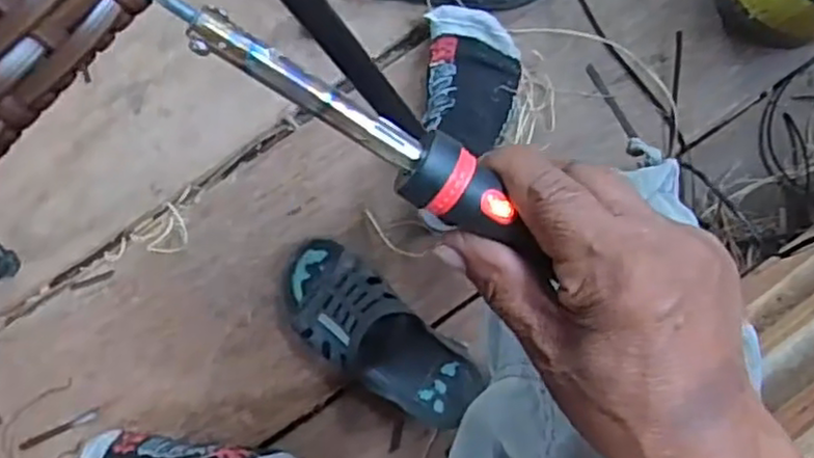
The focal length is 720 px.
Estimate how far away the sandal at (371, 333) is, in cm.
72.7
